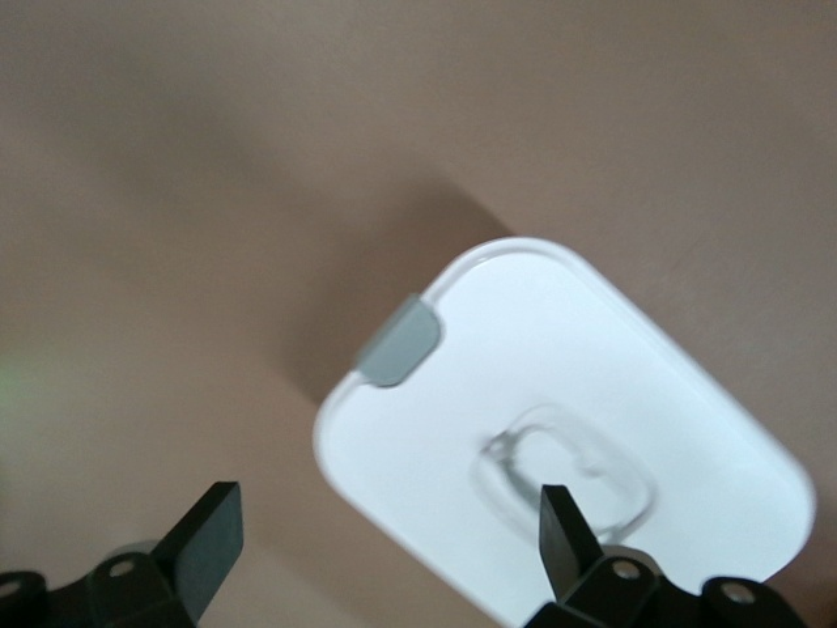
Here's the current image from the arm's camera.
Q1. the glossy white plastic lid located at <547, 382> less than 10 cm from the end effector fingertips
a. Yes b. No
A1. b

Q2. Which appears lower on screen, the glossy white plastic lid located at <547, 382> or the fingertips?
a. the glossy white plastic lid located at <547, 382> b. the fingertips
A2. b

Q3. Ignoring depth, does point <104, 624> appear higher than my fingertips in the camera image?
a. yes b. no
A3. b

